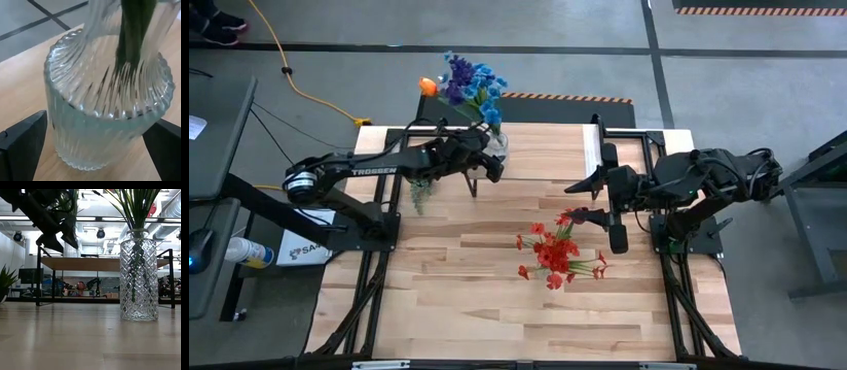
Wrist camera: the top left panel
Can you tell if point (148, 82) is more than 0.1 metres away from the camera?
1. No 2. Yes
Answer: 1. No
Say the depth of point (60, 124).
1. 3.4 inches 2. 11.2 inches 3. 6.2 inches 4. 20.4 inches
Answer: 1. 3.4 inches
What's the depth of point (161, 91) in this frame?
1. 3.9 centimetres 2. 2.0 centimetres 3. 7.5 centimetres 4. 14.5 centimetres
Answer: 3. 7.5 centimetres
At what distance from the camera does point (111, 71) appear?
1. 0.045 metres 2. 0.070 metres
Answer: 2. 0.070 metres
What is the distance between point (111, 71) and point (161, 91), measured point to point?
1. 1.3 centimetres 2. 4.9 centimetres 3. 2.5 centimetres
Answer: 3. 2.5 centimetres
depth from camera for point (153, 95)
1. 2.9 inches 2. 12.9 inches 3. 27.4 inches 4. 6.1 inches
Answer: 1. 2.9 inches
